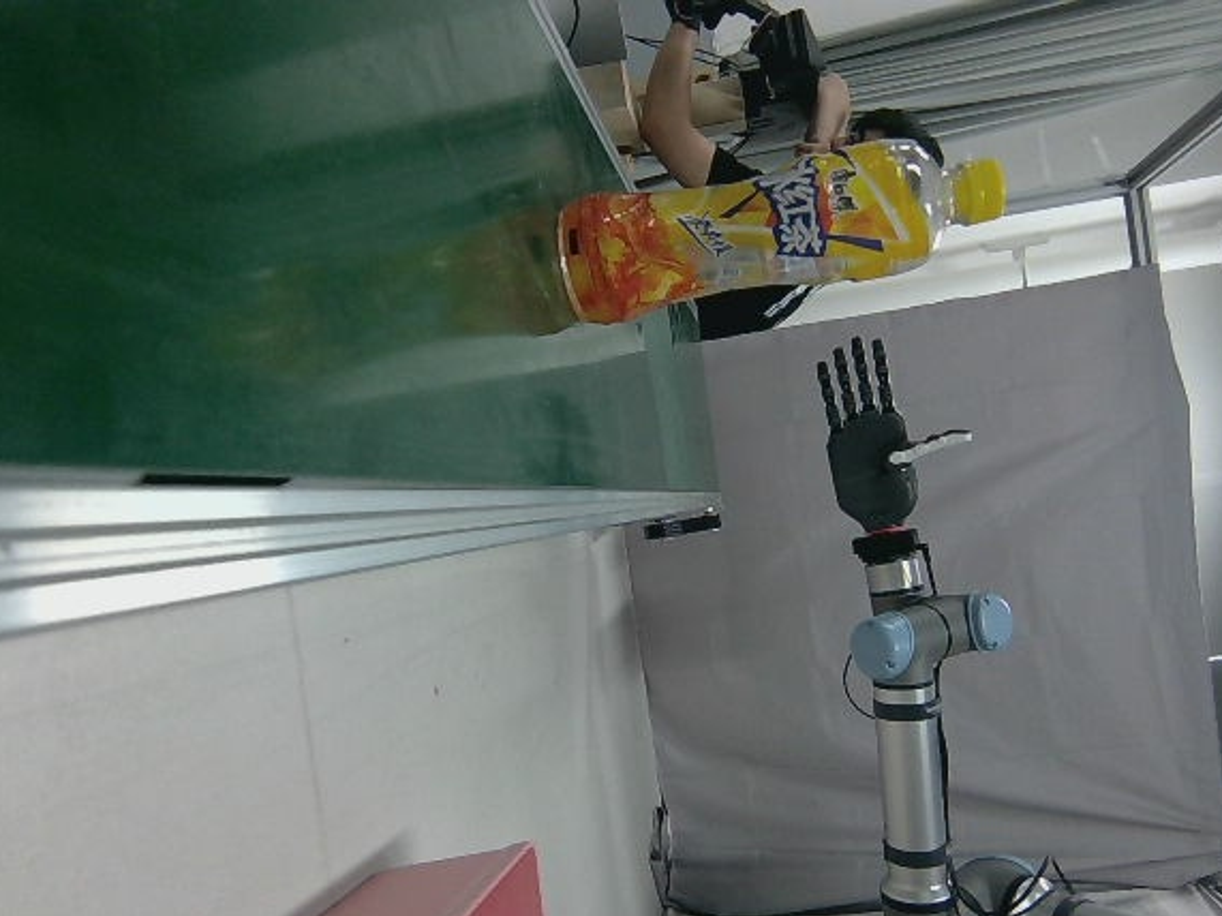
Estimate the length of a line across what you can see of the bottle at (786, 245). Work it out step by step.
True span ≈ 5.8 cm
Edges: (773, 175), (794, 284)
Apparent span = √((794 - 773)² + (284 - 175)²) = 111 px
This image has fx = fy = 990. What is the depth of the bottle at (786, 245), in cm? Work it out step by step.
Distance from the camera = focal length × true span / apparent span = 990 × 5.8 / 111 = 51.7 cm
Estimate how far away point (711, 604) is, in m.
1.727
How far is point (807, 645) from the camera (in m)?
1.705
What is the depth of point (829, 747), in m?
1.712
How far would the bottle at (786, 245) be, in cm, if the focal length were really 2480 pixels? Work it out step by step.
Distance from the camera = focal length × true span / apparent span = 2480 × 5.8 / 111 = 129.6 cm
